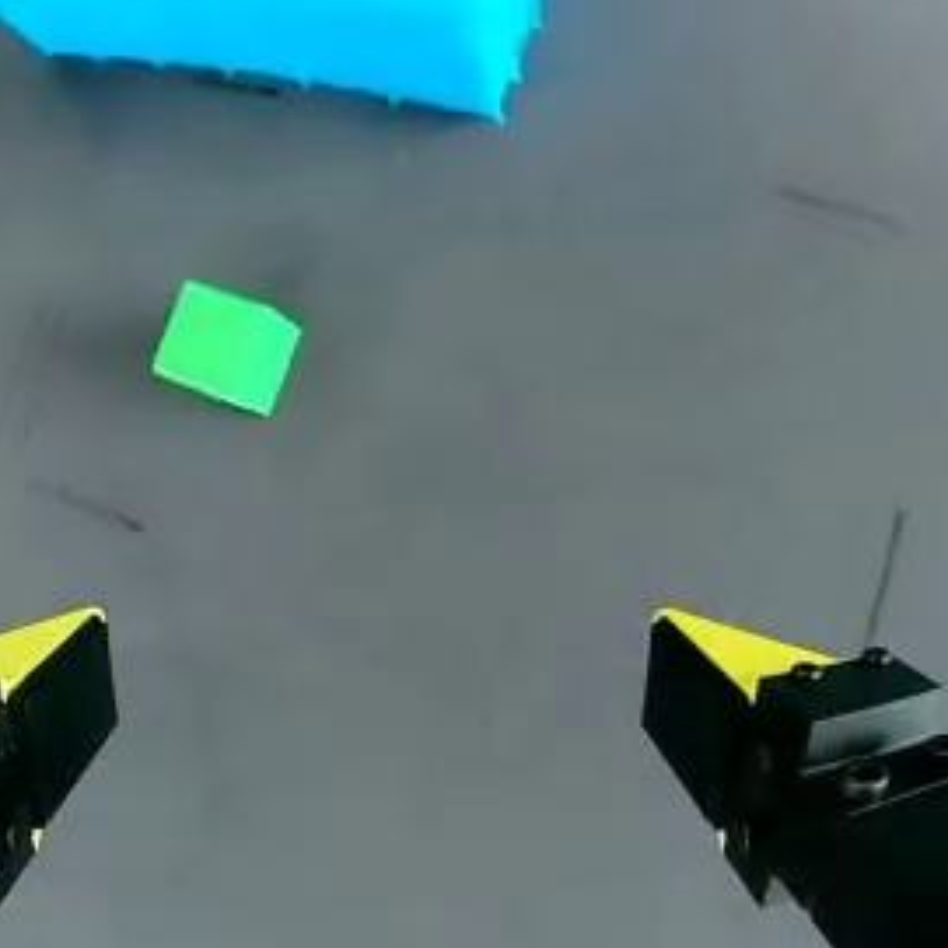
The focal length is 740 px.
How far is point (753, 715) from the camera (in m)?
0.072
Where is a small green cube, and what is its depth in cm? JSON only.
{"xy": [229, 348], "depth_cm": 21.4}
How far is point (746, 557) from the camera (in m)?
0.195
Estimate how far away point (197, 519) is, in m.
0.235
